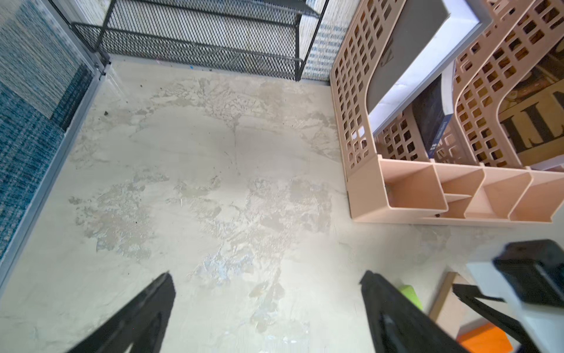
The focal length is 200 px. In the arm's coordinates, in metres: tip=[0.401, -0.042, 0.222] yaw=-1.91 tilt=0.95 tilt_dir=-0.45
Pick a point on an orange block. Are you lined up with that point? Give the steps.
Orange block: pixel (486, 340)
Going straight down, the gripper lands at: (253, 281)
Gap right in the image ≈ 0.330 m
Gap up in the image ≈ -0.070 m
Image right, in the arm's axes = (cos(yaw), sin(yaw)) = (cos(-1.91), sin(-1.91)) = (-0.333, -0.943)
Image up, in the arm's axes = (-sin(yaw), cos(yaw)) = (0.943, -0.333)
Move = gap right * image right + gap up * image up = 0.330 * (-0.333, -0.943) + (-0.070) * (0.943, -0.333) = (-0.176, -0.288) m
Target = tip + move = (0.401, -0.042) + (-0.176, -0.288) = (0.225, -0.330) m
Distance to move = sqrt((-0.176)^2 + (-0.288)^2) = 0.338 m
Lined up (within 0.02 m)? 0.338 >= 0.02, so no
